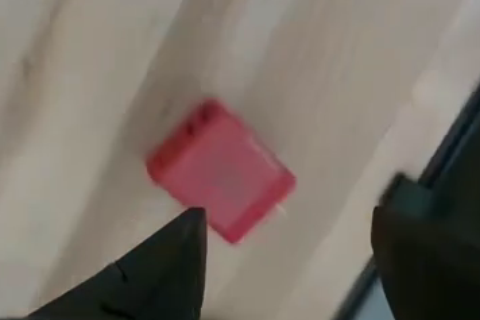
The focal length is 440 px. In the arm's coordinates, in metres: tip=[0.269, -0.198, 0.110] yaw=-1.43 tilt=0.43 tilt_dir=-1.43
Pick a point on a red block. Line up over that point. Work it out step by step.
Red block: at (215, 168)
Spot straight below the gripper: (170, 110)
Error right in the picture: about 0.012 m
Error up in the picture: about -0.022 m
Picture right, in the arm's axes = (cos(yaw), sin(yaw)) = (cos(-1.43), sin(-1.43)) = (0.140, -0.990)
Picture up, in the arm's axes = (-sin(yaw), cos(yaw)) = (0.990, 0.140)
Move = error right * picture right + error up * picture up = 0.012 * (0.140, -0.990) + (-0.022) * (0.990, 0.140) = (-0.020, -0.015) m
New position = tip + move = (0.269, -0.198) + (-0.020, -0.015) = (0.249, -0.213) m
Length of the move = sqrt((-0.020)^2 + (-0.015)^2) = 0.025 m
Lined up before moving (within 0.02 m)? 0.025 >= 0.02, so no
